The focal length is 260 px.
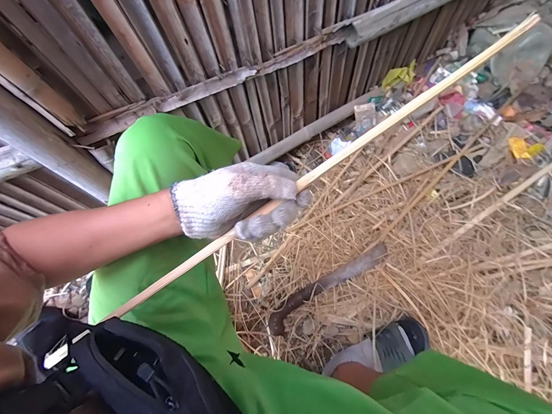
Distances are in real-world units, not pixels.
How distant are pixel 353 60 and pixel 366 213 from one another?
1.524ft

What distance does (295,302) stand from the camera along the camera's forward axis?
724 mm

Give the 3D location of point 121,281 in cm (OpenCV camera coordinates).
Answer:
(-23.1, 11.2, 38.8)

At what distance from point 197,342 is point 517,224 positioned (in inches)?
35.54

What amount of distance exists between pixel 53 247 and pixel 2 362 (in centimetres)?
12.7

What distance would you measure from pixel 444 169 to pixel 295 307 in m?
0.634

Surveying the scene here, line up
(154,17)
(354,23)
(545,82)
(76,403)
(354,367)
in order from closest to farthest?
(76,403), (154,17), (354,367), (354,23), (545,82)

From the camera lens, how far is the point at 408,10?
666 millimetres

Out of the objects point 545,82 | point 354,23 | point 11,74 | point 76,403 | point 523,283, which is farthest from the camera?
point 545,82

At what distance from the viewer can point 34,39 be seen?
418 millimetres

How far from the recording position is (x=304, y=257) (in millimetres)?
793

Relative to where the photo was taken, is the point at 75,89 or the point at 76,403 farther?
the point at 75,89

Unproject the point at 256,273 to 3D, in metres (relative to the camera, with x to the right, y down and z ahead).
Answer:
(-0.060, 0.208, 0.812)

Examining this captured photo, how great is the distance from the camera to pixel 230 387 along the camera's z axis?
1.381ft

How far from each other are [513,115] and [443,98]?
0.236 metres

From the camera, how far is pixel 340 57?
0.755m

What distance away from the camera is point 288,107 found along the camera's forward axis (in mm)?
796

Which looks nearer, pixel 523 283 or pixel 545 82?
pixel 523 283

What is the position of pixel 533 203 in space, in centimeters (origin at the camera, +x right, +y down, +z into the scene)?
(77.6, -1.0, 79.0)

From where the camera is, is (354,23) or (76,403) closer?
(76,403)

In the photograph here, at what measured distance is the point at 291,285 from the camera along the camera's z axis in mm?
757

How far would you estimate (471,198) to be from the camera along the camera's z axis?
796 mm

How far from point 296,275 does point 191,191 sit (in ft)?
1.791
